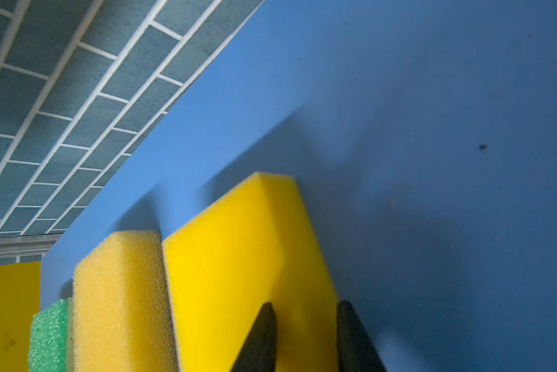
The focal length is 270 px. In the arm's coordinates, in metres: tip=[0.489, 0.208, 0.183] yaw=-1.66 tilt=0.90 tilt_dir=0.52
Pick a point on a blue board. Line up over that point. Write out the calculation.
Blue board: at (452, 75)
Where the gripper would land: (299, 315)
Offset right in the image ≈ 0.054 m
Offset up in the image ≈ 0.076 m
Image right, in the arm's axes = (cos(yaw), sin(yaw)) = (cos(-1.66), sin(-1.66)) = (-0.089, -0.996)
Image up, in the arm's axes = (-sin(yaw), cos(yaw)) = (0.996, -0.089)
Move = offset right · image right + offset up · image up = 0.054 · (-0.089, -0.996) + 0.076 · (0.996, -0.089) = (0.071, -0.061) m
Target = tip + move = (0.489, 0.208) + (0.071, -0.061) = (0.560, 0.147) m
Length of the move = √(0.071² + (-0.061)²) = 0.094 m
Already lined up (within 0.02 m)? 0.094 ≥ 0.02, so no
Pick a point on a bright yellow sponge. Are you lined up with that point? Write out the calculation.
Bright yellow sponge: at (239, 258)
Where the gripper would land: (299, 315)
Offset right in the image ≈ -0.023 m
Offset up in the image ≈ 0.017 m
Image right, in the arm's axes = (cos(yaw), sin(yaw)) = (cos(-1.66), sin(-1.66)) = (-0.089, -0.996)
Image up, in the arm's axes = (-sin(yaw), cos(yaw)) = (0.996, -0.089)
Move = offset right · image right + offset up · image up = -0.023 · (-0.089, -0.996) + 0.017 · (0.996, -0.089) = (0.019, 0.021) m
Target = tip + move = (0.489, 0.208) + (0.019, 0.021) = (0.508, 0.229) m
Length of the move = √(0.019² + 0.021²) = 0.028 m
Lined up (within 0.02 m)? 0.028 ≥ 0.02, so no
